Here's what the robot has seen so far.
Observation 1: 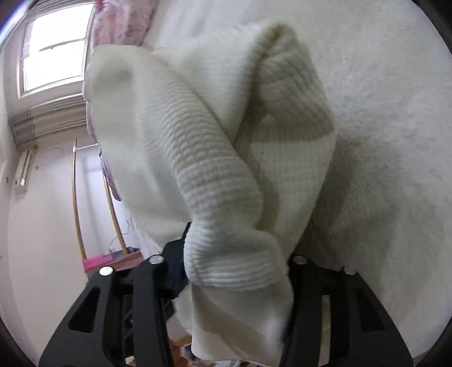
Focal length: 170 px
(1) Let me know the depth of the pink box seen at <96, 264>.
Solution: 44.6 inches
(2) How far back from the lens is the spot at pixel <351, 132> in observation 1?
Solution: 4.3 inches
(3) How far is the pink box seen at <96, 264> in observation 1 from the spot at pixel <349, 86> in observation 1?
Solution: 72.6 inches
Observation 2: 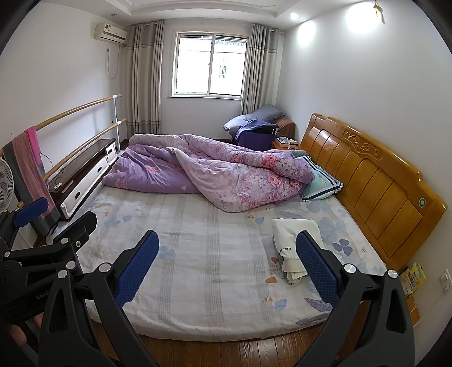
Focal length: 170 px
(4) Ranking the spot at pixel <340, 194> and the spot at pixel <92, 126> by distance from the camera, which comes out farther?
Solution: the spot at pixel <92, 126>
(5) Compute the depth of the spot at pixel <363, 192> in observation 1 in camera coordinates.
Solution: 4.4 inches
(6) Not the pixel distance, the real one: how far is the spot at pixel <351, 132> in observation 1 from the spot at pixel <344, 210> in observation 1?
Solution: 2.7 inches
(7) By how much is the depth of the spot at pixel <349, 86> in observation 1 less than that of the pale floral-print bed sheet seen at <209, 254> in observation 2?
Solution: 29.5 inches
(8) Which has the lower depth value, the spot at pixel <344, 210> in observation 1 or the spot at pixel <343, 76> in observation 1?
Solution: the spot at pixel <343, 76> in observation 1
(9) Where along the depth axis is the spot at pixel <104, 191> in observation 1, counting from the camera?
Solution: 80.4 inches
